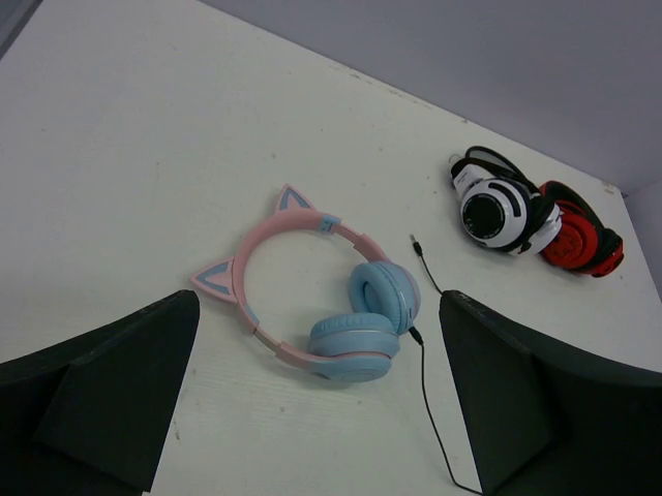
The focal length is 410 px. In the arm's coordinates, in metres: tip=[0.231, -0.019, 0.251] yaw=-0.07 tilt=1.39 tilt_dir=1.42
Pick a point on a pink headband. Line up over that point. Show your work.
Pink headband: at (221, 279)
Going straight down, the gripper lands at: (205, 396)
Gap right in the picture ≈ -0.003 m
Gap up in the picture ≈ 0.108 m
Picture right, in the arm's axes = (cos(yaw), sin(yaw)) = (cos(-0.07), sin(-0.07)) = (0.998, -0.070)
Picture up, in the arm's axes = (-sin(yaw), cos(yaw)) = (0.070, 0.998)
Move = gap right × picture right + gap up × picture up = -0.003 × (0.998, -0.070) + 0.108 × (0.070, 0.998) = (0.005, 0.108) m
Target = tip + move = (0.231, -0.019) + (0.005, 0.108) = (0.236, 0.089) m
Length of the move = √(0.005² + 0.108²) = 0.108 m
Lined up before moving (within 0.02 m)? 0.108 ≥ 0.02, so no
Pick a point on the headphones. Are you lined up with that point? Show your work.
Headphones: at (353, 346)
Going straight down, the gripper lands at: (205, 396)
Gap right in the picture ≈ 0.117 m
Gap up in the picture ≈ 0.043 m
Picture right, in the arm's axes = (cos(yaw), sin(yaw)) = (cos(-0.07), sin(-0.07)) = (0.998, -0.070)
Picture up, in the arm's axes = (-sin(yaw), cos(yaw)) = (0.070, 0.998)
Move = gap right × picture right + gap up × picture up = 0.117 × (0.998, -0.070) + 0.043 × (0.070, 0.998) = (0.120, 0.035) m
Target = tip + move = (0.231, -0.019) + (0.120, 0.035) = (0.351, 0.016) m
Length of the move = √(0.120² + 0.035²) = 0.125 m
Lined up (within 0.02 m)? 0.125 ≥ 0.02, so no
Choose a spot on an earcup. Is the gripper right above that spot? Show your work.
Earcup: at (385, 289)
Going straight down, the gripper lands at: (205, 396)
Gap right in the picture ≈ 0.155 m
Gap up in the picture ≈ 0.106 m
Picture right, in the arm's axes = (cos(yaw), sin(yaw)) = (cos(-0.07), sin(-0.07)) = (0.998, -0.070)
Picture up, in the arm's axes = (-sin(yaw), cos(yaw)) = (0.070, 0.998)
Move = gap right × picture right + gap up × picture up = 0.155 × (0.998, -0.070) + 0.106 × (0.070, 0.998) = (0.162, 0.095) m
Target = tip + move = (0.231, -0.019) + (0.162, 0.095) = (0.393, 0.076) m
Length of the move = √(0.162² + 0.095²) = 0.188 m
Lined up (within 0.02 m)? 0.188 ≥ 0.02, so no
